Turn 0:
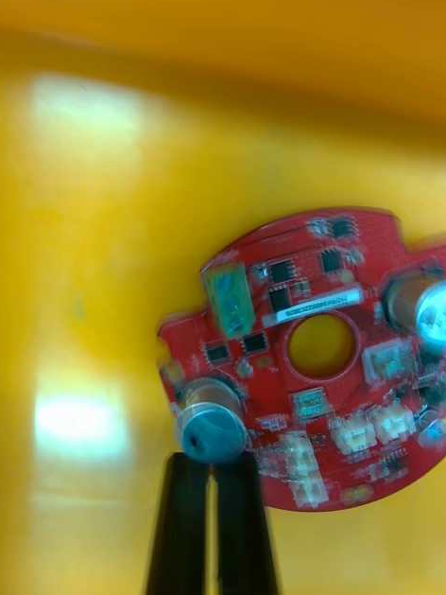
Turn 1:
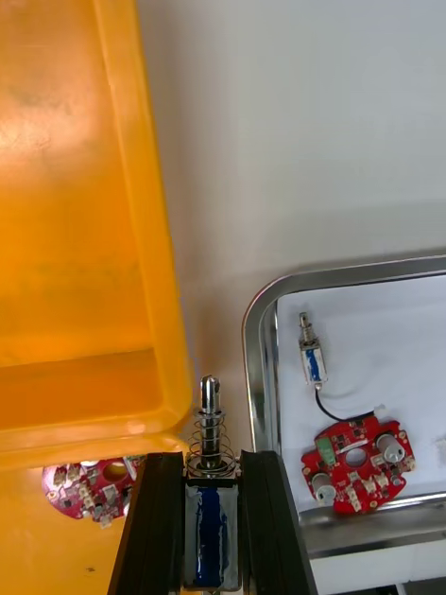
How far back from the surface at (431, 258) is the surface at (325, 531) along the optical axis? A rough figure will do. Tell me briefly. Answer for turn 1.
Depth difference is 0.09 m.
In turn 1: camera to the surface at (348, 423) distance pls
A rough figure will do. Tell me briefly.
The surface at (348, 423) sits about 0.30 m away.
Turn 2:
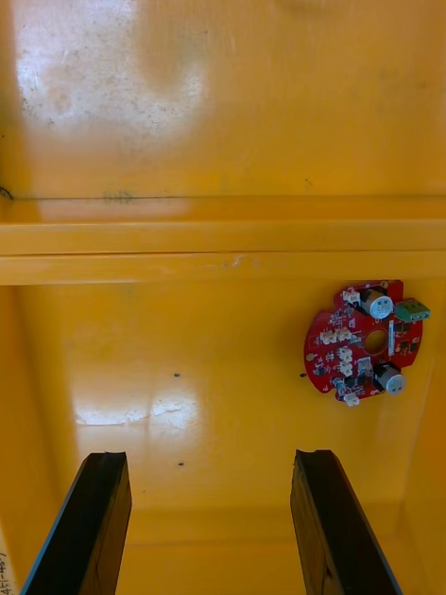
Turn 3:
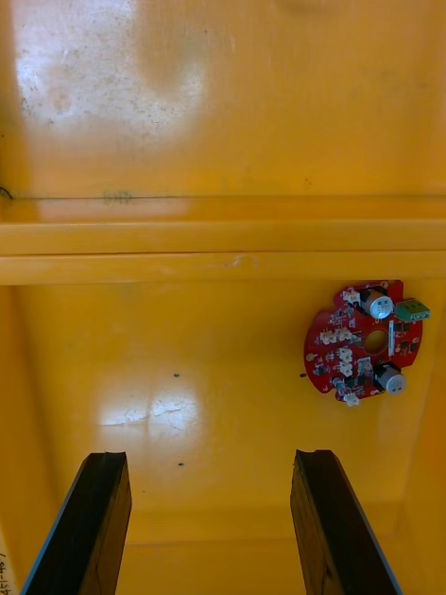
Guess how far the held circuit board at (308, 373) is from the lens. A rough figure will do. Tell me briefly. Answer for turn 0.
Maybe 0.11 m.
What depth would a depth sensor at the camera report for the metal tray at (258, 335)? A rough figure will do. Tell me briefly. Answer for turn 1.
About 0.24 m from the camera.
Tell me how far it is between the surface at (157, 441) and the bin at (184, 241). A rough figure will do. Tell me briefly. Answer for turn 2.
Approximately 0.19 m.
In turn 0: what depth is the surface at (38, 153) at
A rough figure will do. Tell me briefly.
0.09 m from the camera.
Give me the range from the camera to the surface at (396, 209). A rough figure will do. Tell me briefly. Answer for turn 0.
Its depth is about 0.11 m.
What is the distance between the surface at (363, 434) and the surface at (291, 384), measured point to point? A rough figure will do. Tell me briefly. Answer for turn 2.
Roughly 0.08 m in a straight line.
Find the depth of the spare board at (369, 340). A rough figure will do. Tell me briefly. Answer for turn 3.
Depth: 0.27 m.
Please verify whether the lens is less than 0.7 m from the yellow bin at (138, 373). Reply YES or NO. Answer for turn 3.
YES
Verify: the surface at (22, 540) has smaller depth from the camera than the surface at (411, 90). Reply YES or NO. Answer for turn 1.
NO
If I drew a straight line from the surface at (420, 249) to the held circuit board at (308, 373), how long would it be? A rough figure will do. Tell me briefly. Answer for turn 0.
That's roughly 0.05 m.
